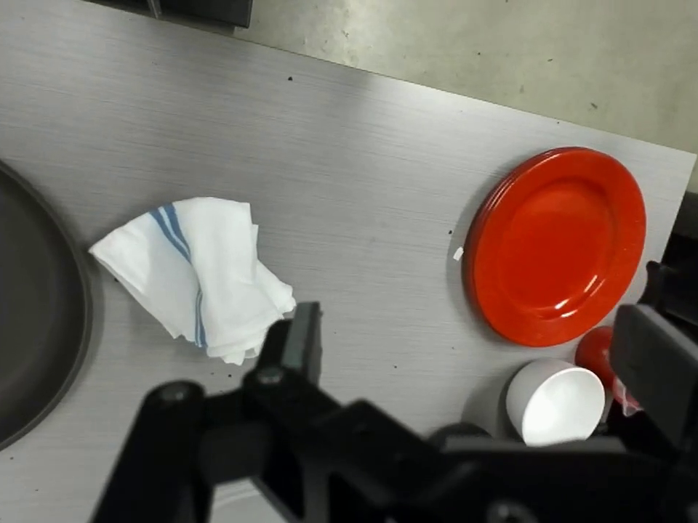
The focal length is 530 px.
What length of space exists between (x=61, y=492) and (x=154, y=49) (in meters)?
0.419

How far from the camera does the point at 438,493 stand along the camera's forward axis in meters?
0.076

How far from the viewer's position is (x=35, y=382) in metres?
0.457

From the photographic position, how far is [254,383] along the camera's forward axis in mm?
112

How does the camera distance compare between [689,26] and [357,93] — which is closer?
[357,93]

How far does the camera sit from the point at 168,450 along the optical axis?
91mm

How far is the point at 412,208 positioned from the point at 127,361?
309mm

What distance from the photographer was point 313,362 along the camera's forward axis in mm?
131

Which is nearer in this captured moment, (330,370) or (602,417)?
(330,370)

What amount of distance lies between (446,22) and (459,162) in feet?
3.034

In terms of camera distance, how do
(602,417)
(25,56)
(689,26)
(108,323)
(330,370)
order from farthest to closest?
1. (689,26)
2. (602,417)
3. (330,370)
4. (108,323)
5. (25,56)

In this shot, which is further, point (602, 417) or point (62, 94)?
point (602, 417)

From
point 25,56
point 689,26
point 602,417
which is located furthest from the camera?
point 689,26

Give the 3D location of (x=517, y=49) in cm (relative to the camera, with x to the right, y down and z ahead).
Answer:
(44.4, -55.8, 139.3)

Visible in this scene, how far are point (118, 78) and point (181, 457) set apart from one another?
0.414m

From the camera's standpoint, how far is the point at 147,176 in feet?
1.493

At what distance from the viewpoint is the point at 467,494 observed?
0.243 feet

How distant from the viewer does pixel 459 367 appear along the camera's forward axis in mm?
614

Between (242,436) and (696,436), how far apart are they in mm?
84

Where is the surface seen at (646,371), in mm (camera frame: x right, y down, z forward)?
(79, 29, 139)

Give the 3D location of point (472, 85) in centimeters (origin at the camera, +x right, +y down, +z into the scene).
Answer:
(32.2, -46.0, 138.3)

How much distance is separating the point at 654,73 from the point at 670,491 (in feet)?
5.881

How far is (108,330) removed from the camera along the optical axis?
19.25 inches
